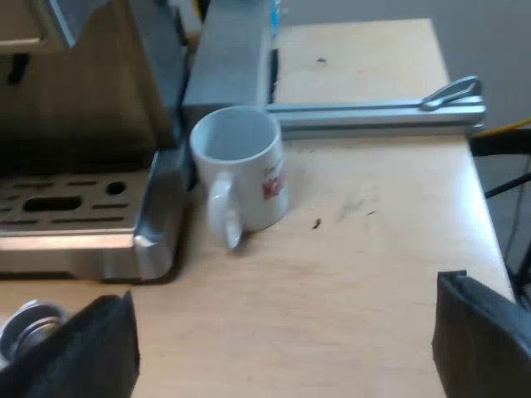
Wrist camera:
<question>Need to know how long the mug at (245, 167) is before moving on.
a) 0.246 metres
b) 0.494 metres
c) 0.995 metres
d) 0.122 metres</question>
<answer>d</answer>
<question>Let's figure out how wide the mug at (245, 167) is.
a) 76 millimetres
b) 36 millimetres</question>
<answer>a</answer>
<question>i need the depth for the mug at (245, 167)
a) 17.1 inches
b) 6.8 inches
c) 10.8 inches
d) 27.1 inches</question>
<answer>a</answer>
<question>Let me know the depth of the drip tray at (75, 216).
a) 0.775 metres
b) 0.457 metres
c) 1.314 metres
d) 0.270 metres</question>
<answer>b</answer>
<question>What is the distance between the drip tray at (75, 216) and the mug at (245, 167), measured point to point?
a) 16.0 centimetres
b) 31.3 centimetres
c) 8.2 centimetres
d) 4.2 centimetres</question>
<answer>a</answer>
